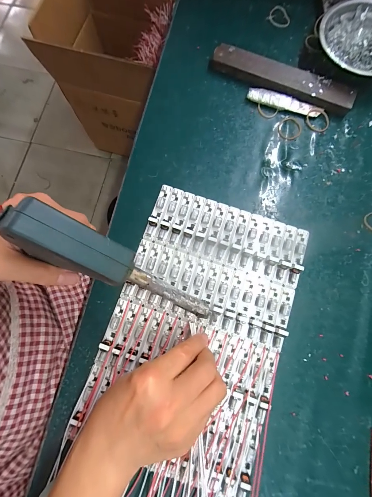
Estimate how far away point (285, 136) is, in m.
0.31
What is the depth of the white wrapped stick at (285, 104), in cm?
31.4
